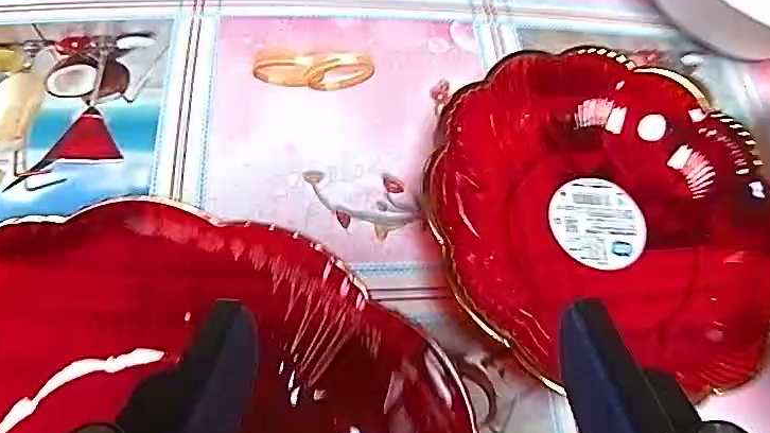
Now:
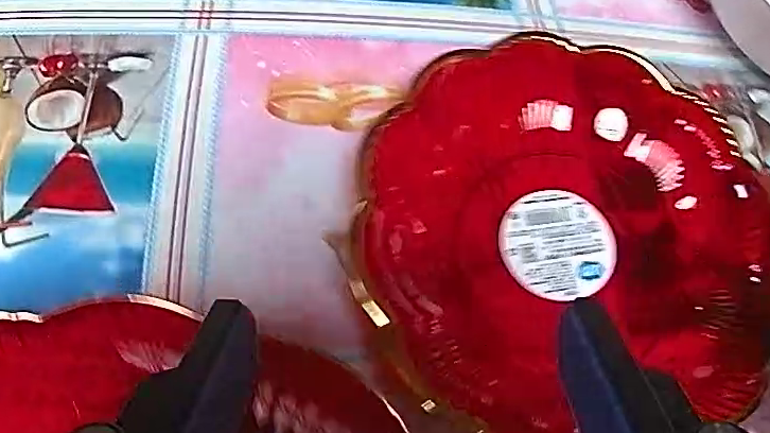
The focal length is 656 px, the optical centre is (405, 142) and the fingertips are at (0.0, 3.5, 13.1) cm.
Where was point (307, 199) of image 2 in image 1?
[290, 145]
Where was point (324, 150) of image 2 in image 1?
[303, 106]
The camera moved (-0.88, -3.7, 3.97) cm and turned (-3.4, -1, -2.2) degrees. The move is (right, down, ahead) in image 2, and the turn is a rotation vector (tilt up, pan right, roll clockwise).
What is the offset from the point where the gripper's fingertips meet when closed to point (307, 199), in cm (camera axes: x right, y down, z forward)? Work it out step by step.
Same point in image 1: (290, 145)
Lens distortion: small
Corrected for the turn = (290, 145) rotated by (3.4, 1, 2.2) degrees = (302, 102)
Shift in y = 102 − 199 = -97 px
Pixels from centre = 102 − 142 = -40 px
Depth = (focal length × move down − pixels from centre × move ahead) ÷ shift = (656 × (-3.7) − (-40) × 3.97) ÷ (-97) = (-2427.2 − (-158.8)) ÷ (-97) = -2268.4 ÷ (-97) = 23.4 cm
Right of the camera = (x − centre x) × depth ÷ focal length = (307 − 405) × 23.4 ÷ 656 = -3.5 cm
Down from the camera = (y − centre y) × depth ÷ focal length = (199 − 142) × 23.4 ÷ 656 = 2.0 cm
From the fingertips = (right, down, depth) − fingertips = (-3.5, 2.0, 23.4) − (0.0, 3.5, 13.1) = (-3.5, -1.5, 10.3) cm
Between the fingers? no
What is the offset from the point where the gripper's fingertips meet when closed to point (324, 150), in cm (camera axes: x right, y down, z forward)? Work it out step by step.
Same point in image 1: (303, 106)
Lens distortion: small
Corrected for the turn = (303, 106) rotated by (3.4, 1, 2.2) degrees = (316, 63)
Shift in y = 63 − 150 = -87 px
Pixels from centre = 63 − 142 = -79 px
Depth = (focal length × move down − pixels from centre × move ahead) ÷ shift = (656 × (-3.7) − (-79) × 3.97) ÷ (-87) = (-2427.2 − (-313.63)) ÷ (-87) = -2113.57 ÷ (-87) = 24.3 cm
Right of the camera = (x − centre x) × depth ÷ focal length = (324 − 405) × 24.3 ÷ 656 = -3.0 cm
Down from the camera = (y − centre y) × depth ÷ focal length = (150 − 142) × 24.3 ÷ 656 = 0.3 cm
From the fingertips = (right, down, depth) − fingertips = (-3.0, 0.3, 24.3) − (0.0, 3.5, 13.1) = (-3.0, -3.2, 11.2) cm
Between the fingers? no
